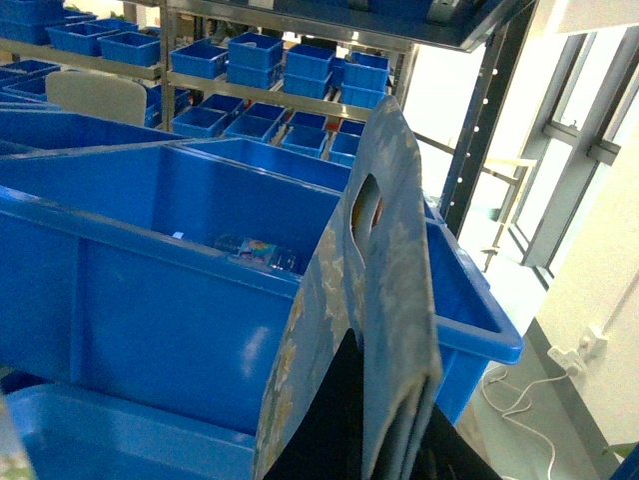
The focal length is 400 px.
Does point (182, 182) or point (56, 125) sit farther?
point (56, 125)

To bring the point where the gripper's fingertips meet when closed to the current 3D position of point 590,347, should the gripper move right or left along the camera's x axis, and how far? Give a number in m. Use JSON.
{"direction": "right", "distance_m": 0.942}

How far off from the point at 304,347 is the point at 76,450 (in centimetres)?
29.0

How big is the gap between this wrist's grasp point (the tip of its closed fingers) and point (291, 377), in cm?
5.0

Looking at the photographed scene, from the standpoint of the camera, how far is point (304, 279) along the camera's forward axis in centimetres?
16.6

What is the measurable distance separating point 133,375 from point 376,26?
2.491 feet

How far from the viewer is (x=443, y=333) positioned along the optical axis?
27.7 cm

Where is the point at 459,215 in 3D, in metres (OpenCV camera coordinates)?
(0.250, -0.066, 0.757)

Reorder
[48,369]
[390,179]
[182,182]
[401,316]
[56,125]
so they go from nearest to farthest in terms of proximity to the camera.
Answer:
[401,316] → [390,179] → [48,369] → [182,182] → [56,125]

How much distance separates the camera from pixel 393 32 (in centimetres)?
84.0

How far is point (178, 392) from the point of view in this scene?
12.98 inches

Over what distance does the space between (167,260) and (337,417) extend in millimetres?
240

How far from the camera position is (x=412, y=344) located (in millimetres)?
65

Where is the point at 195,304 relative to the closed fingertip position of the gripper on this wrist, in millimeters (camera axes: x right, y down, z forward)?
(-106, 17, 195)

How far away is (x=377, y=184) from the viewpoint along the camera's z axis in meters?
0.105

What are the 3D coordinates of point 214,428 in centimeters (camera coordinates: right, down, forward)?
(-9.3, 14.6, 32.9)

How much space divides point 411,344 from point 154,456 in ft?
1.104

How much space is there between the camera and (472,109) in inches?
28.19

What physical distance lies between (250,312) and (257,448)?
0.129 metres

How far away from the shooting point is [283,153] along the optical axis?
36.37 inches

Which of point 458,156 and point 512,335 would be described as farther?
point 458,156

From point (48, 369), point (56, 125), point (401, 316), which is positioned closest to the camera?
point (401, 316)

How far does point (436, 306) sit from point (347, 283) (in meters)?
0.364

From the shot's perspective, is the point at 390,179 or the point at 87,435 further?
the point at 87,435

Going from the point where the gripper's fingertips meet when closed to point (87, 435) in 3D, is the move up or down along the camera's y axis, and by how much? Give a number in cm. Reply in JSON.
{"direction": "down", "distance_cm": 12.8}

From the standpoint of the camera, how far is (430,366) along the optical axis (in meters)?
0.063

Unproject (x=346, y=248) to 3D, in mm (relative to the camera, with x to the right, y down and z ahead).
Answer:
(6, -1, 123)
